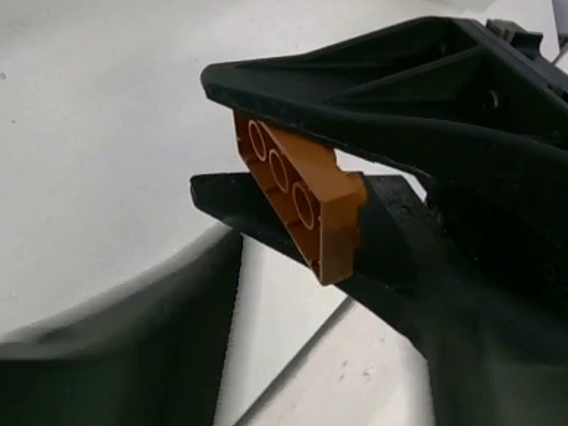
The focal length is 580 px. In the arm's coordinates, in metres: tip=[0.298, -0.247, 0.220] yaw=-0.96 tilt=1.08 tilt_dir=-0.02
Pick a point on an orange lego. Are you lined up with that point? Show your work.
Orange lego: at (316, 199)
Where the gripper would land if lowered straight down: (326, 227)
Error right in the picture ~ -0.003 m
Error up in the picture ~ 0.007 m
Picture right, in the arm's axes = (cos(yaw), sin(yaw)) = (cos(-0.96), sin(-0.96)) = (0.574, -0.819)
Picture up, in the arm's axes = (-sin(yaw), cos(yaw)) = (0.819, 0.574)
Move = error right * picture right + error up * picture up = -0.003 * (0.574, -0.819) + 0.007 * (0.819, 0.574) = (0.004, 0.006) m
New position = tip + move = (0.298, -0.247) + (0.004, 0.006) = (0.302, -0.241) m
Length of the move = sqrt(0.004**2 + 0.006**2) = 0.007 m
Lined up (within 0.02 m)? 0.007 < 0.02, so yes
